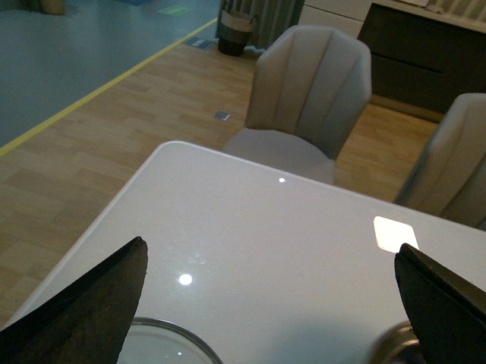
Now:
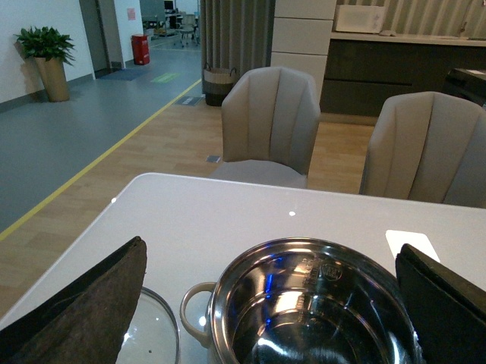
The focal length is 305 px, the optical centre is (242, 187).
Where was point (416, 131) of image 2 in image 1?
[480, 139]
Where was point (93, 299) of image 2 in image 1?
on the gripper
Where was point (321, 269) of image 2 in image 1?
out of view
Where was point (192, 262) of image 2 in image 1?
[246, 286]
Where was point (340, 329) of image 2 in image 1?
out of view
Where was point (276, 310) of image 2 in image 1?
out of view
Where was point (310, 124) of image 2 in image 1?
[355, 105]
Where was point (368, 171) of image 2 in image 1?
[417, 174]
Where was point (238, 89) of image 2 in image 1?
[279, 47]
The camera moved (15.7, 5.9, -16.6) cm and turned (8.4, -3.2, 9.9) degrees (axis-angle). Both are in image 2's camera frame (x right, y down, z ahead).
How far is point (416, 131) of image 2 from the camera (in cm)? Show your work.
Same point in image 1: (480, 139)
Lens distortion: small
Corrected for the turn = (480, 139) rotated by (-8.4, 3.2, -9.9) degrees = (494, 140)
Disparity in x = 494 - 416 = 78 px
Pixels from centre = 494 - 242 = 252 px
Depth = (focal length · move right - pixels from centre · move ahead) / disparity = (305 · 15.7 - 252 · (-16.6)) / 78 = (4788.5 - (-4183.2)) / 78 = 8971.7 / 78 = 115.0 cm
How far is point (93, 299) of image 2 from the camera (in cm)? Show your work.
Same point in image 1: it moves with the camera, so can't triangulate
Depth by eye ≈ 7.0 cm
